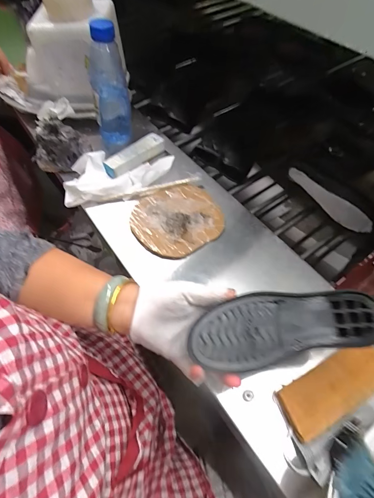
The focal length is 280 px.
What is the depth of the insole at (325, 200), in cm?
50.3
